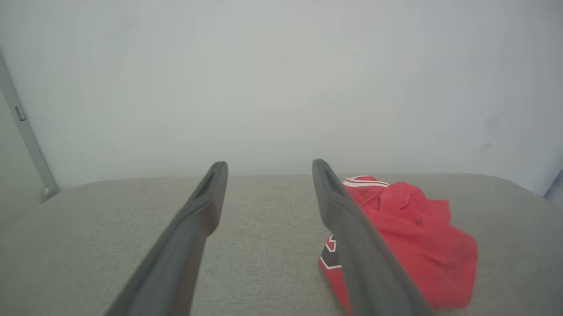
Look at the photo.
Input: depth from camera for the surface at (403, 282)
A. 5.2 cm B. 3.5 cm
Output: A
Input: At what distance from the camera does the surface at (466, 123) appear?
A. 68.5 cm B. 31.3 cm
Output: A
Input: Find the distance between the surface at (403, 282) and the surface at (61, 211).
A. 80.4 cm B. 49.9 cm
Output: B
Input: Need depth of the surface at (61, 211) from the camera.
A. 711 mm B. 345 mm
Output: B
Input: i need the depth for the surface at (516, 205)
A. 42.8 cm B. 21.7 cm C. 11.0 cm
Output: A
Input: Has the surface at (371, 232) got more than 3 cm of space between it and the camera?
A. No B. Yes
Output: B
